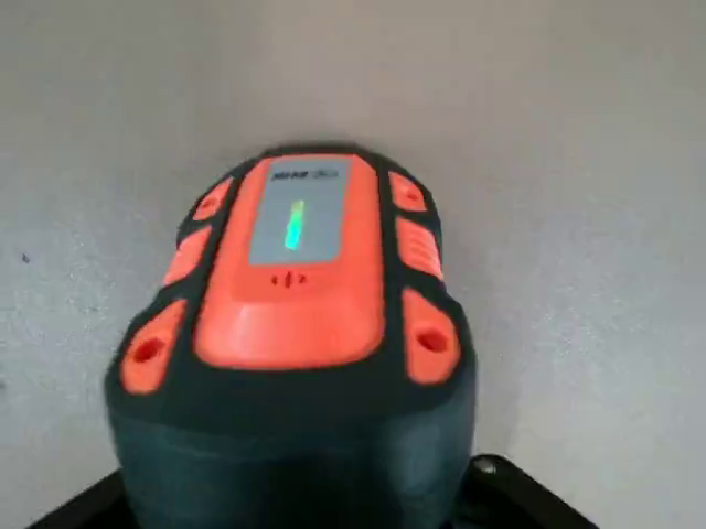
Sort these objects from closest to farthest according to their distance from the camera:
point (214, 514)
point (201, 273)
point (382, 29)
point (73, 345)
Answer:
point (214, 514) < point (201, 273) < point (382, 29) < point (73, 345)

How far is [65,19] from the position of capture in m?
0.128

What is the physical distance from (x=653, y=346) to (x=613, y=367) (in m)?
0.015

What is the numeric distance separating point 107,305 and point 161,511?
106 mm

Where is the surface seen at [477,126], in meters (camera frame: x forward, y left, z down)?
(0.130, -0.037, -0.043)

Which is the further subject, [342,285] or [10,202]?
[10,202]

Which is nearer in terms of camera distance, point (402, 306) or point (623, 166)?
point (402, 306)

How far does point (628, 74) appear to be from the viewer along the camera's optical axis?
0.124 metres

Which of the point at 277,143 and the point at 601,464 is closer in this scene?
the point at 277,143

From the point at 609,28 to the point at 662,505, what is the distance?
168 mm

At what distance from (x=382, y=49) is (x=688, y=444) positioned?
0.173 m

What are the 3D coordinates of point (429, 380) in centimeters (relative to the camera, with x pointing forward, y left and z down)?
(6.8, -1.2, 1.8)

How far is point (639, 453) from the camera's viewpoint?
0.155 meters

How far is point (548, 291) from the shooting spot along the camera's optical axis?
0.141m

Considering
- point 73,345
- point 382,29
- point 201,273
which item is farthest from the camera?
point 73,345

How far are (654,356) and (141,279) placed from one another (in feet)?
0.586

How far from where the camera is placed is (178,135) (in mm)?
135

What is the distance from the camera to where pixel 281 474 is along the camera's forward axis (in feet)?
0.204

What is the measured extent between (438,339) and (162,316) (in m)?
0.051

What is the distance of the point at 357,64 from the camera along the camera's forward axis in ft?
0.416

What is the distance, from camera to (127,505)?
0.085 m

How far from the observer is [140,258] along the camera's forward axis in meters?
0.145

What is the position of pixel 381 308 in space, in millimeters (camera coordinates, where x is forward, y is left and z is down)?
(78, -5, 8)
